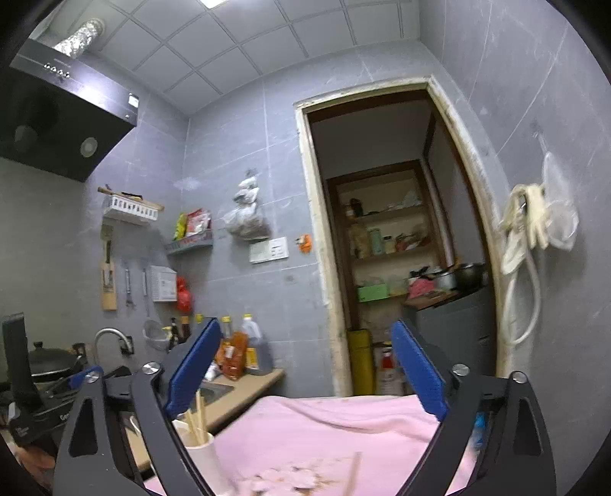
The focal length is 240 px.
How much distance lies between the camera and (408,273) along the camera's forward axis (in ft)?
6.584

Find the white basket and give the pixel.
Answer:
[202,458]

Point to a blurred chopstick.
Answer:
(355, 473)

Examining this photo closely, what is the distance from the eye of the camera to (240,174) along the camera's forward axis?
3.553ft

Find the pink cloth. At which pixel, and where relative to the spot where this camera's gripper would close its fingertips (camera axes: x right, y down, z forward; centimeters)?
(324, 423), offset (4.7, 34.3, 29.7)

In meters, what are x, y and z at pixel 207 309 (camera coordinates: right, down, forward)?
(-0.471, 0.268, 1.063)

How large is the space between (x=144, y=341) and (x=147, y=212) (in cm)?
57.1

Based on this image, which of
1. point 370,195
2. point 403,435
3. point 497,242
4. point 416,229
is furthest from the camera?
point 370,195

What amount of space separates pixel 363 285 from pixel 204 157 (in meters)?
1.717

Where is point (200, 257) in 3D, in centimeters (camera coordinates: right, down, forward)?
(-52.0, 1.2, 110.9)

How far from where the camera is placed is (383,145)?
201.9cm

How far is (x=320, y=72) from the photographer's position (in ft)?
3.283

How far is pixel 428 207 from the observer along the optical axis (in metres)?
1.875

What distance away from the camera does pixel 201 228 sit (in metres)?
1.027

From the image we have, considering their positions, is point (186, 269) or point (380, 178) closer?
point (186, 269)

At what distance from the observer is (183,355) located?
85mm

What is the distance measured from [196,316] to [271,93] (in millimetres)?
1267

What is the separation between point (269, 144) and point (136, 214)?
69.6cm

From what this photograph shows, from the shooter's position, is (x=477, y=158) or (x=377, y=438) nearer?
(x=377, y=438)

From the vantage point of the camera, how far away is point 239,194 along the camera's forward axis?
0.949 metres
